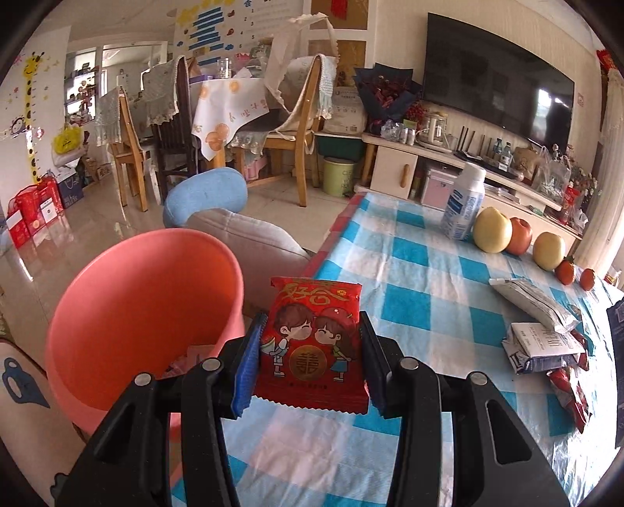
A string stretched from the red snack packet at (312, 343) to point (490, 292) would measure 0.30 meters.
Comparing the red snack packet at (312, 343) with the pink bin at (144, 308), the nearer to the camera is the red snack packet.
The z-distance from the camera to point (392, 153) is 1.24 meters.
A straight line from the pink bin at (144, 308) to point (173, 322) would be 0.05 meters long.
Between point (242, 351) and point (502, 287), the more distant from the lens is point (502, 287).
Relative to the camera, point (374, 212) sits at a depth of 0.42 meters.
The distance from the camera to point (173, 322) is 0.28 meters.
Given point (435, 377) and point (490, 292), the farther one from the lens is point (490, 292).
